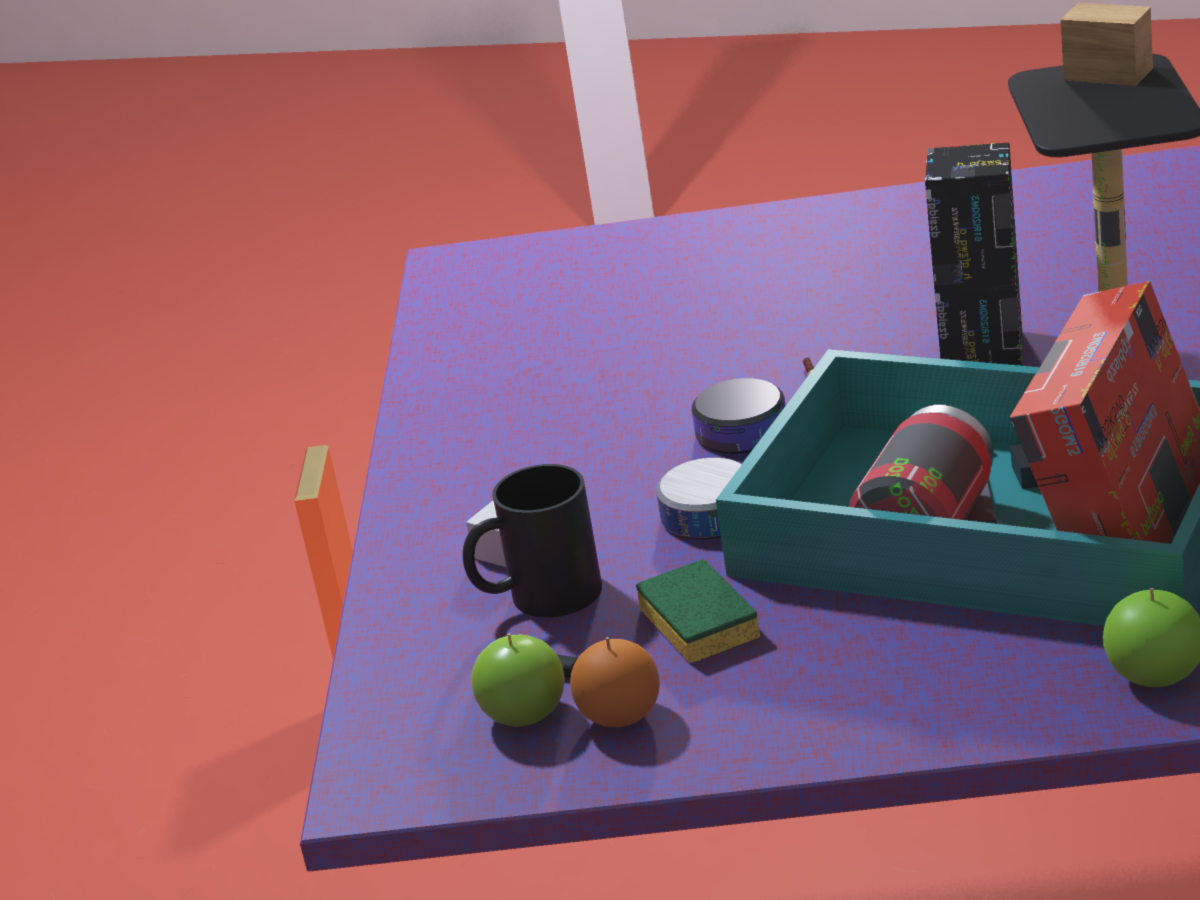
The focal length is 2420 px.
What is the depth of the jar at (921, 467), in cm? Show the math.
Actual span ~ 8.5 cm
Edges: (885, 446), (976, 500)
Apparent span = sqrt((976 - 885)**2 + (500 - 446)**2) = 106 px
Distance from the camera = focal length * actual span / apparent span = 2420 * 8.5 / 106 = 194.1 cm
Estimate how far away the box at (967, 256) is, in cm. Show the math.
Actual span ~ 7.5 cm
Edges: (932, 259), (1016, 253)
Apparent span = sqrt((1016 - 932)**2 + (259 - 253)**2) = 84 px
Distance from the camera = focal length * actual span / apparent span = 2420 * 7.5 / 84 = 216.1 cm
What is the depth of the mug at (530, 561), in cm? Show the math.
Actual span ~ 12.1 cm
Edges: (515, 471), (540, 616)
Apparent span = sqrt((540 - 515)**2 + (616 - 471)**2) = 147 px
Distance from the camera = focal length * actual span / apparent span = 2420 * 12.1 / 147 = 199.2 cm
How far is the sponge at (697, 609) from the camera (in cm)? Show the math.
Actual span ~ 7.1 cm
Edges: (656, 626), (739, 594)
Apparent span = sqrt((739 - 656)**2 + (626 - 594)**2) = 89 px
Distance from the camera = focal length * actual span / apparent span = 2420 * 7.1 / 89 = 193.1 cm
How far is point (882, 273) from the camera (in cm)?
245.0
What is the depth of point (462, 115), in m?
5.430
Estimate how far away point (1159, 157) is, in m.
2.594
